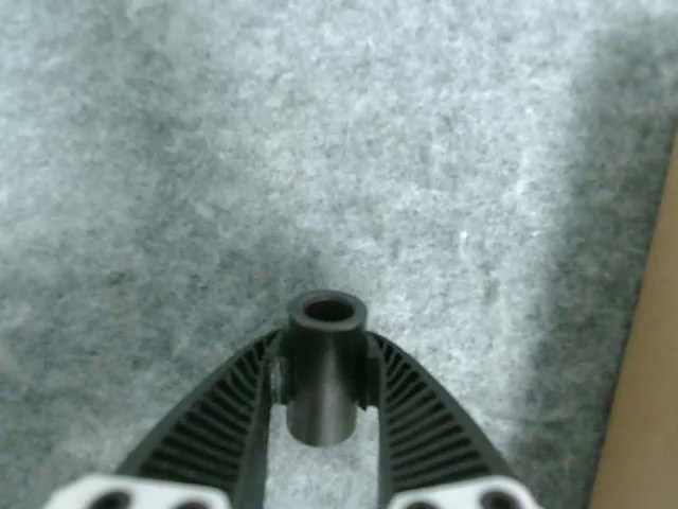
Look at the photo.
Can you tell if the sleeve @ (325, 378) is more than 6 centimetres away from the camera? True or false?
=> True
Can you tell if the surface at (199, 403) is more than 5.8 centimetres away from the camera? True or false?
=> True
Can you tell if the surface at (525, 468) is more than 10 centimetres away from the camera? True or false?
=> True
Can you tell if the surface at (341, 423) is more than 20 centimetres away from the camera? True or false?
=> False
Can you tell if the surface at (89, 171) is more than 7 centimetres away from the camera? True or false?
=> True
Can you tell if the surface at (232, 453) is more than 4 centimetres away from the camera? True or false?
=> True
